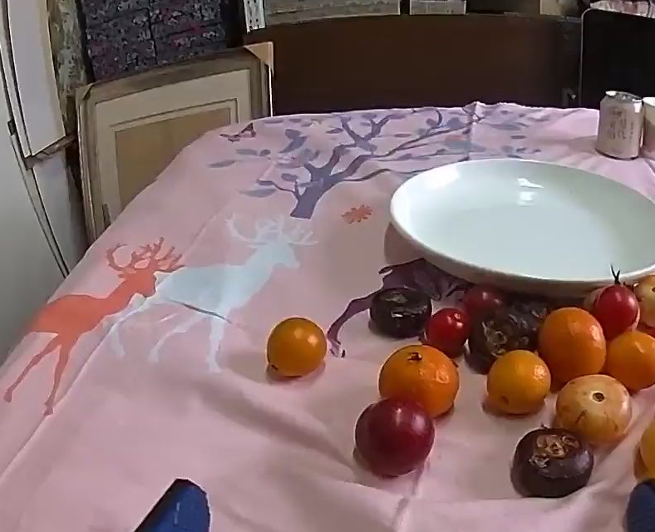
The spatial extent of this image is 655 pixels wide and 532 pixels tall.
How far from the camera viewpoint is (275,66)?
1.404 meters

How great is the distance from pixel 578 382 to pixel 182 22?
159.5cm

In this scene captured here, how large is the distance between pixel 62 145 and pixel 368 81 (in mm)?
982

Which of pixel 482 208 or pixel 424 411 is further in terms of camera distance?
pixel 482 208

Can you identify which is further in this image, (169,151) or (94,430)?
(169,151)

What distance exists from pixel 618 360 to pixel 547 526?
129 mm

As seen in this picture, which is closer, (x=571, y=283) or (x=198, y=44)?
(x=571, y=283)

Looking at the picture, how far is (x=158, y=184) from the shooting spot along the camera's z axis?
2.211ft

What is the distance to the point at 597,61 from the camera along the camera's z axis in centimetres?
117.1

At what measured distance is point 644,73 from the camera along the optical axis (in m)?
1.145

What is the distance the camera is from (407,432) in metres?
0.238

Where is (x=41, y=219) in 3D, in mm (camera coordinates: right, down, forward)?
(-899, -175, 1424)

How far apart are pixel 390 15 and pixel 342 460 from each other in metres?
1.337

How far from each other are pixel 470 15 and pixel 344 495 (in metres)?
1.367

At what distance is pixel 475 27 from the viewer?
127.5cm

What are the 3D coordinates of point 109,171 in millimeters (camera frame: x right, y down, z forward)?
(-696, -313, 1505)

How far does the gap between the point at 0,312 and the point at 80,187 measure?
21.47 inches

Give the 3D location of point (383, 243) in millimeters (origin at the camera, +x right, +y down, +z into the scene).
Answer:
(51, -21, 465)

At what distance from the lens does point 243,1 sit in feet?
4.448

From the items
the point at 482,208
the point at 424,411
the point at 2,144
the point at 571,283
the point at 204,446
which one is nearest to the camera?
the point at 424,411

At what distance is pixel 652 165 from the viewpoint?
1.940 feet

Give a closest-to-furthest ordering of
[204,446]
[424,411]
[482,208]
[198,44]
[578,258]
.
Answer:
[424,411]
[204,446]
[578,258]
[482,208]
[198,44]

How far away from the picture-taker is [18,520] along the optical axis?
23.0cm
